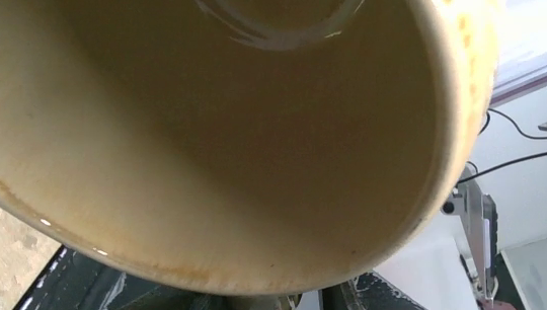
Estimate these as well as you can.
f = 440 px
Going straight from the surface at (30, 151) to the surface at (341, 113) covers 7 centimeters.
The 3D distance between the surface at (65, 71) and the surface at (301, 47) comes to 7 centimeters.
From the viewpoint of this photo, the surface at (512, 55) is 74 centimeters away.
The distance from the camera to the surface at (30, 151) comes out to 9 centimeters.
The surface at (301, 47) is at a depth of 13 centimeters.
